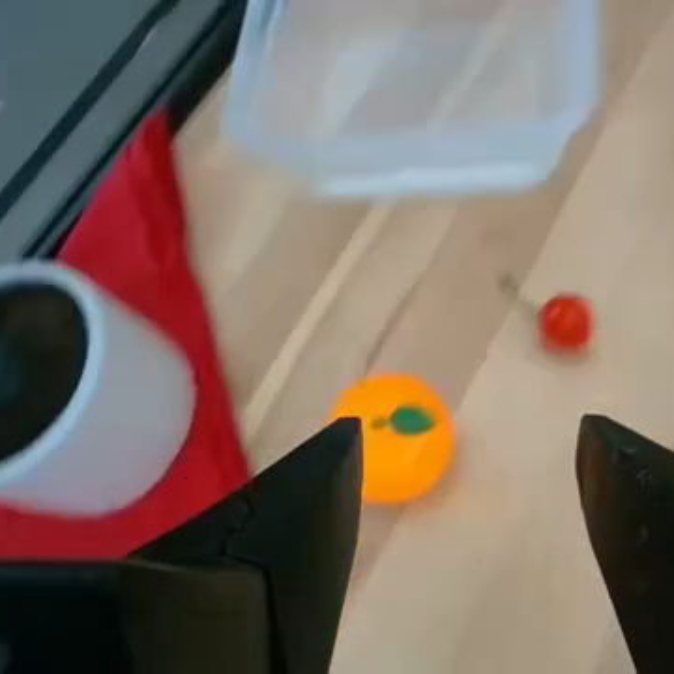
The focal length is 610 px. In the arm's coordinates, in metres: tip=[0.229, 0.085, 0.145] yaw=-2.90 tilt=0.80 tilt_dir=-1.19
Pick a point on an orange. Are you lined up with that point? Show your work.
Orange: pixel (399, 409)
Spot straight below the gripper: (483, 551)
Offset right in the image ≈ -0.028 m
Offset up in the image ≈ 0.047 m
Image right, in the arm's axes = (cos(yaw), sin(yaw)) = (cos(-2.90), sin(-2.90)) = (-0.971, -0.239)
Image up, in the arm's axes = (-sin(yaw), cos(yaw)) = (0.239, -0.971)
Move = offset right × image right + offset up × image up = -0.028 × (-0.971, -0.239) + 0.047 × (0.239, -0.971) = (0.038, -0.039) m
Target = tip + move = (0.229, 0.085) + (0.038, -0.039) = (0.267, 0.046) m
Length of the move = √(0.038² + (-0.039)²) = 0.054 m
Lined up (within 0.02 m)? 0.054 ≥ 0.02, so no
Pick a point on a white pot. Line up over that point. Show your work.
White pot: pixel (100, 457)
Spot straight below the gripper: (483, 551)
Offset right in the image ≈ -0.150 m
Offset up in the image ≈ 0.033 m
Image right, in the arm's axes = (cos(yaw), sin(yaw)) = (cos(-2.90), sin(-2.90)) = (-0.971, -0.239)
Image up, in the arm's axes = (-sin(yaw), cos(yaw)) = (0.239, -0.971)
Move = offset right × image right + offset up × image up = -0.150 × (-0.971, -0.239) + 0.033 × (0.239, -0.971) = (0.154, 0.004) m
Target = tip + move = (0.229, 0.085) + (0.154, 0.004) = (0.383, 0.089) m
Length of the move = √(0.154² + 0.004²) = 0.154 m
Lined up already (within 0.02 m)? 0.154 ≥ 0.02, so no
